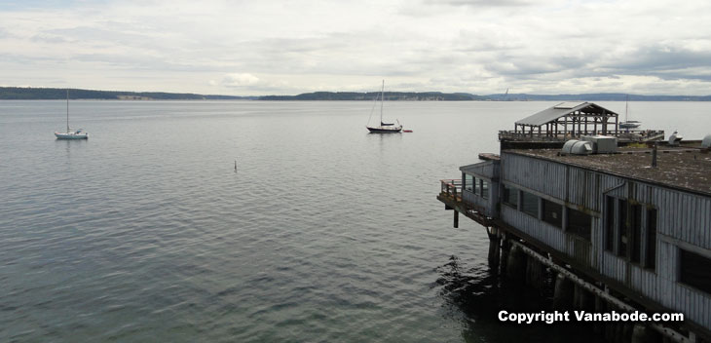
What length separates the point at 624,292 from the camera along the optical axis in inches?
797

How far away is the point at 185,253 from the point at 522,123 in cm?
4018

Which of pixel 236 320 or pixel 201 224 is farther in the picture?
pixel 201 224

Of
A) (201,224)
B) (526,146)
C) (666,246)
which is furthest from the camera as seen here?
(201,224)

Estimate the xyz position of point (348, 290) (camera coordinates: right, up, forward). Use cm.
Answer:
(-42, -681, 3031)

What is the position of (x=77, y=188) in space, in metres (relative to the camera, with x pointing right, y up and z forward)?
(-32.19, -1.97, 61.53)

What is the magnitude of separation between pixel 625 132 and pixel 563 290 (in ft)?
174

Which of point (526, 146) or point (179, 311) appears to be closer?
point (179, 311)

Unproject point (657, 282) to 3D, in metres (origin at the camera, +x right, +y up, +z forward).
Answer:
(10.86, -3.97, 19.09)

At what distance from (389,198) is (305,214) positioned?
1157cm

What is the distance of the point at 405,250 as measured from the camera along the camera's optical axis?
37.5 metres

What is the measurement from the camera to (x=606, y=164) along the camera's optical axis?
2589 centimetres

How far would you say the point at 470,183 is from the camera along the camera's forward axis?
35.8 metres

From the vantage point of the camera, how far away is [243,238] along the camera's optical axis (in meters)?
40.2

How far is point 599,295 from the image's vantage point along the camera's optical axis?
22469mm

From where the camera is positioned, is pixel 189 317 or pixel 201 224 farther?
pixel 201 224

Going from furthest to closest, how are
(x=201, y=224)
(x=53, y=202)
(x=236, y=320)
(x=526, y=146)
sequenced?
(x=53, y=202) → (x=201, y=224) → (x=526, y=146) → (x=236, y=320)

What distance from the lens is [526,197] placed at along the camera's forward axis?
2827 cm

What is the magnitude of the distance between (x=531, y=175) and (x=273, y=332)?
1498 cm

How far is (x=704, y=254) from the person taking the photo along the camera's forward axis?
55.6 feet

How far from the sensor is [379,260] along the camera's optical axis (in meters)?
35.4

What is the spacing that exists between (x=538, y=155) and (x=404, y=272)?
10.8 m

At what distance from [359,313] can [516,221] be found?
992 cm
